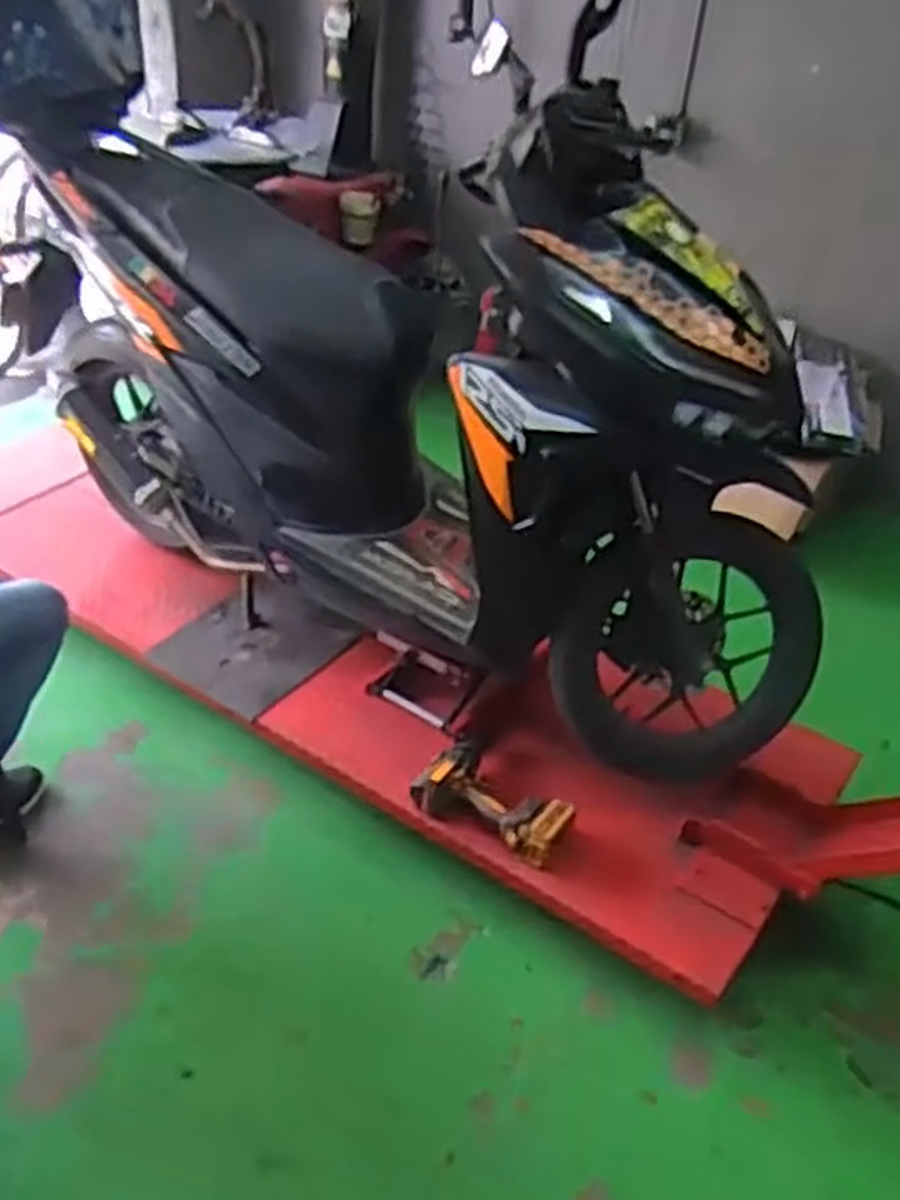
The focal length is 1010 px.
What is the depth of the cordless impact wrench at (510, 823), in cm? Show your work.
Edge pixels: (428, 763), (554, 846)
Physical size parallel to the image plane ≈ 26.6 cm
Size in the image = √((554 − 428)² + (846 − 763)²) = 151 px
Distance = focal length × physical size / size in the image = 1010 × 26.6 / 151 = 177.9 cm
